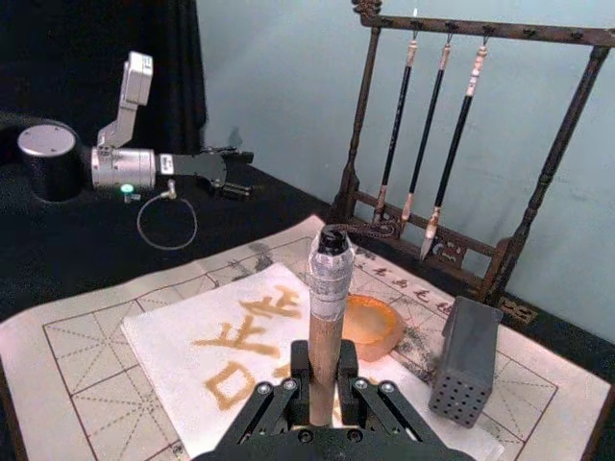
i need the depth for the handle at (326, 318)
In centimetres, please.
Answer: 12.9 cm
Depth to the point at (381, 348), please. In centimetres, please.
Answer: 42.2 cm
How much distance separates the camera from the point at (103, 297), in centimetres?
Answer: 47.3 cm
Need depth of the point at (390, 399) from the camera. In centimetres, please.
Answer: 12.9 cm
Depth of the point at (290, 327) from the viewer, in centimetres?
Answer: 45.4 cm
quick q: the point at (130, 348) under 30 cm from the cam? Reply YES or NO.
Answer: NO
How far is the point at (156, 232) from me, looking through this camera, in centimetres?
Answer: 63.3 cm
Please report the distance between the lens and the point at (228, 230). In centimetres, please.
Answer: 66.2 cm
